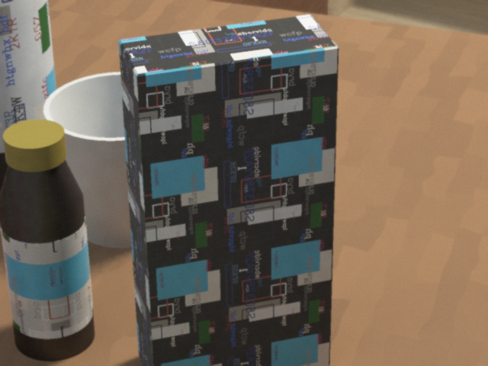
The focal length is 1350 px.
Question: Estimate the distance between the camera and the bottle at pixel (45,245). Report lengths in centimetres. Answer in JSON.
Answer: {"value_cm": 66.9}

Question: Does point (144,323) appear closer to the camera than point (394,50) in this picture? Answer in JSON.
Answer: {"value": true}

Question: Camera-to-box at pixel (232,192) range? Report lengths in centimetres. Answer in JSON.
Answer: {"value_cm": 62.9}

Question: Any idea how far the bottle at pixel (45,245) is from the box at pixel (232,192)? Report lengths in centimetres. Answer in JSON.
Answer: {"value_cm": 10.5}

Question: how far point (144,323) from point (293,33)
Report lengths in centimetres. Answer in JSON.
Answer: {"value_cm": 16.6}

